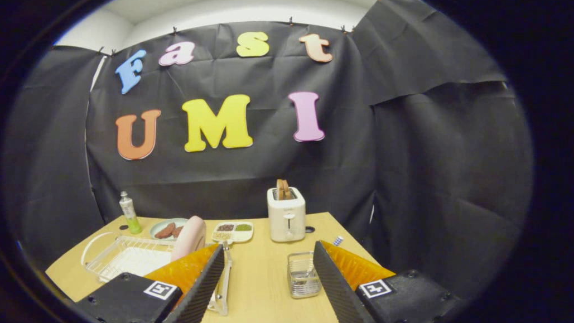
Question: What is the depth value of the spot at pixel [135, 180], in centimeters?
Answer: 71.4 cm

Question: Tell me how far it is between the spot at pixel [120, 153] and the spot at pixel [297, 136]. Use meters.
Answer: 0.996 m

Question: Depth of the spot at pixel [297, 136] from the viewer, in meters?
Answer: 0.890 m

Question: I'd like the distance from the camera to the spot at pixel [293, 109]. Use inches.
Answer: 34.8 in

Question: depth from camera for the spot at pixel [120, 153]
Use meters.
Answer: 0.678 m

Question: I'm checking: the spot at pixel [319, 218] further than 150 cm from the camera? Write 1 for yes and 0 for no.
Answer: 0

